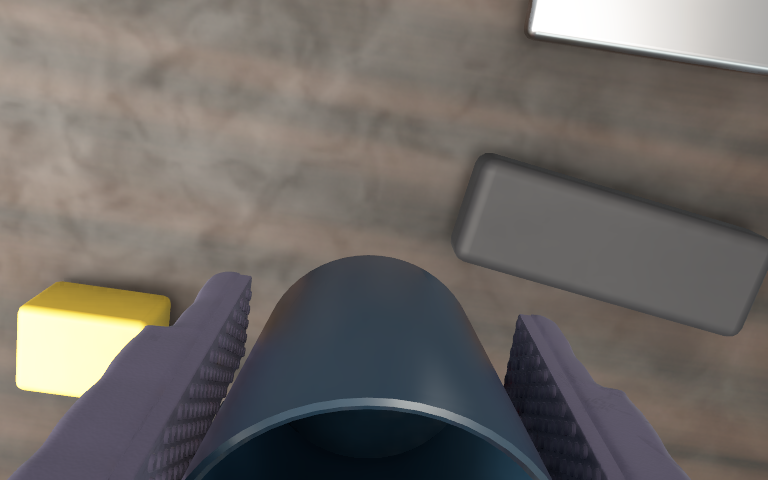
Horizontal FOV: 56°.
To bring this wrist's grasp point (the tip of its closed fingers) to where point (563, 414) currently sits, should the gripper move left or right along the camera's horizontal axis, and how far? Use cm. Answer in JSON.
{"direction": "right", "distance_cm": 3.9}

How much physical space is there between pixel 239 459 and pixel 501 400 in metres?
0.076

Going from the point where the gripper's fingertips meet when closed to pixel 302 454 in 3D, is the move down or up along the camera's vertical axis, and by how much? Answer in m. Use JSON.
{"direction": "down", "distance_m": 0.037}

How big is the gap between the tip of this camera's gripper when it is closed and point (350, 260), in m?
0.023

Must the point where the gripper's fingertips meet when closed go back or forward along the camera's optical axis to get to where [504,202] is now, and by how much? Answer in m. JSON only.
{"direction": "forward", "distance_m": 0.177}

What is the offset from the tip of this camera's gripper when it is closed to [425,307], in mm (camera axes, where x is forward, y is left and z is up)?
(-32, -11, 10)

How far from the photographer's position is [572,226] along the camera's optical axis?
38.7 centimetres

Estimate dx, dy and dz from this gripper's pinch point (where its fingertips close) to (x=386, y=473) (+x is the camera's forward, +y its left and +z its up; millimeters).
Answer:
(12, -2, -44)

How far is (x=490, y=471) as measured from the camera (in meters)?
0.184

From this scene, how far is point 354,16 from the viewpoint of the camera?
39.4cm

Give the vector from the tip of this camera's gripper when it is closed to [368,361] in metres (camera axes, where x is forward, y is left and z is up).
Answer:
(-0.075, 0.002, 0.005)

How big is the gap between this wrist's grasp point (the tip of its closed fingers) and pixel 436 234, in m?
0.222

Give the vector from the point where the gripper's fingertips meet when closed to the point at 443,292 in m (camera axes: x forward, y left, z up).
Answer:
(-0.002, -0.018, 0.012)

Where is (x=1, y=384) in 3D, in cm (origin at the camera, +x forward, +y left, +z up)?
(44.7, 23.6, -8.9)

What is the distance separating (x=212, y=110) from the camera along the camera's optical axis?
406 mm

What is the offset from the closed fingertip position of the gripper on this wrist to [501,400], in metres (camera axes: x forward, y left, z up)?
(-0.065, -0.024, -0.005)

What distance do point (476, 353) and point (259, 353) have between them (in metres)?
0.049

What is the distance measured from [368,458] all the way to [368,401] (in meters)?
0.118

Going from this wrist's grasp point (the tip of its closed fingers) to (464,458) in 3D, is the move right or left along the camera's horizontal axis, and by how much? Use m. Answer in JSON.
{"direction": "right", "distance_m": 0.024}

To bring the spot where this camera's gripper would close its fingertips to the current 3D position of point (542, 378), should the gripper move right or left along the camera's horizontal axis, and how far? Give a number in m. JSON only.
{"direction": "right", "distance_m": 0.038}
